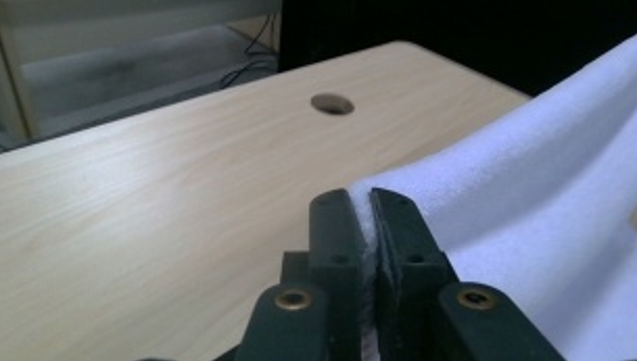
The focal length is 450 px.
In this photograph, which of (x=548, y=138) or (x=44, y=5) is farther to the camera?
(x=44, y=5)

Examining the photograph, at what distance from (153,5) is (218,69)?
1.625 ft

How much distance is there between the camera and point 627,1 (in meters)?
0.910

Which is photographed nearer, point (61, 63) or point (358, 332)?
point (358, 332)

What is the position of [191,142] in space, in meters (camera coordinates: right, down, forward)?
(-0.116, -0.034, 0.413)

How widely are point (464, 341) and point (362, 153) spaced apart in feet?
1.254

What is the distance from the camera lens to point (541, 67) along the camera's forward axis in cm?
107.1

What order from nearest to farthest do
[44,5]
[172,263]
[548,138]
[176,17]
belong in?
[548,138], [172,263], [44,5], [176,17]

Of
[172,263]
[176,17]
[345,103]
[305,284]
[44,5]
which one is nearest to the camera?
[305,284]

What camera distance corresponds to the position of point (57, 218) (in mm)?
319

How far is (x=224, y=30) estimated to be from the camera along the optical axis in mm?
2332

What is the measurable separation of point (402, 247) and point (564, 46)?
1122 mm

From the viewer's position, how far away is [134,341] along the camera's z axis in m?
0.255

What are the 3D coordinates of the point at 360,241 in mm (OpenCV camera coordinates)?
(8, 12, 91)

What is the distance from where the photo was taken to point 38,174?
35.1 cm

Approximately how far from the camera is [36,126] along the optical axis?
1.434 meters

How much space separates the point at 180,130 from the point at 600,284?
1.232 feet

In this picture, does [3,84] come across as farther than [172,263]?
Yes

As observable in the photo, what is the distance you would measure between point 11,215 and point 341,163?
264mm

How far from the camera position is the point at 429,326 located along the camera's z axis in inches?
3.22

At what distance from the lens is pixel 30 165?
0.356 m

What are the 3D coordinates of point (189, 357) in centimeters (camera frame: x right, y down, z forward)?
(-7.4, 10.1, 25.3)

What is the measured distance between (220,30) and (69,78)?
2.713ft
